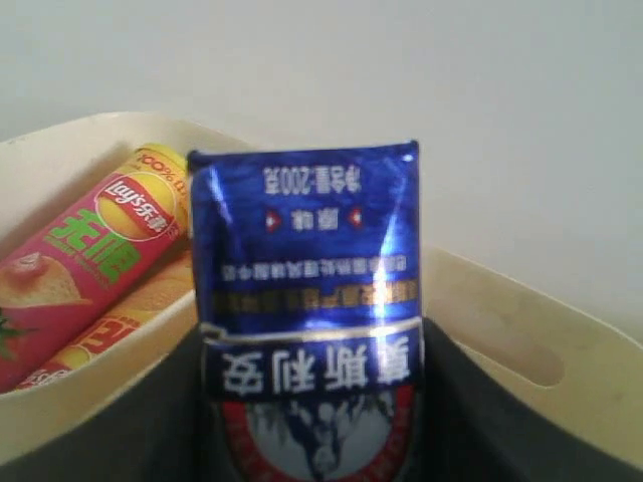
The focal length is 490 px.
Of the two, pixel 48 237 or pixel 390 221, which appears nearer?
pixel 390 221

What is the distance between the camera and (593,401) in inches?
9.22

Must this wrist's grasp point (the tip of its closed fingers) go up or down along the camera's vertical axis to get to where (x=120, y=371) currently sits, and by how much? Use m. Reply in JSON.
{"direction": "down", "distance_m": 0.026}

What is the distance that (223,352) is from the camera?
8.4cm

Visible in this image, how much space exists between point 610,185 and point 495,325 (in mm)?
92

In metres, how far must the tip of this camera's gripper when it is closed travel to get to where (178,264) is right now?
0.27

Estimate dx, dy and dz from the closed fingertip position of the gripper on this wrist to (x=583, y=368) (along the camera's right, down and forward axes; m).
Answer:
(0.125, 0.038, 0.117)

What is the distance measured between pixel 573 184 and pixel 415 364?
0.21 meters

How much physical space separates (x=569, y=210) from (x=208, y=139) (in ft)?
0.84

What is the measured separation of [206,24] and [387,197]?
321 mm

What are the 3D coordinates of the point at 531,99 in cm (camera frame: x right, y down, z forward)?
(10.9, -6.2, 25.8)

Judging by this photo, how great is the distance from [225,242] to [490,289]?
8.20 inches

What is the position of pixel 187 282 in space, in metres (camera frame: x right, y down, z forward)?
(-0.093, 0.044, 0.346)

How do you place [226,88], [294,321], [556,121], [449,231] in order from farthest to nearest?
[226,88]
[449,231]
[556,121]
[294,321]

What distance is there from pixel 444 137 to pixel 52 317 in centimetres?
25.4

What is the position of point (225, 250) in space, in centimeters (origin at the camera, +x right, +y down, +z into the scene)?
(-1.6, 0.5, 8.3)

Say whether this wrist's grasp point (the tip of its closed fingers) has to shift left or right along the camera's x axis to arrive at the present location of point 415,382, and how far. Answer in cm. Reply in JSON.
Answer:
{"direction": "right", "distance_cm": 1.7}

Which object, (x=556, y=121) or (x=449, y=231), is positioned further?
(x=449, y=231)

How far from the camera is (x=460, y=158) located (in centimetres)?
29.0

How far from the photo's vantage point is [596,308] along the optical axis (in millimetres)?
280

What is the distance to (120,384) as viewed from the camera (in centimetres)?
19.3

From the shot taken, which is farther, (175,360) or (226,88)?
(226,88)

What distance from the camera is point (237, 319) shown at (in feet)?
0.27

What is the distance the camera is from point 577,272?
278mm

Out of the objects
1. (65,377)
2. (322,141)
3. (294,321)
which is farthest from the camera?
(322,141)

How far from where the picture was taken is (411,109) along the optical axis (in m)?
0.30

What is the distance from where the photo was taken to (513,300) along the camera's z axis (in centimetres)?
25.4
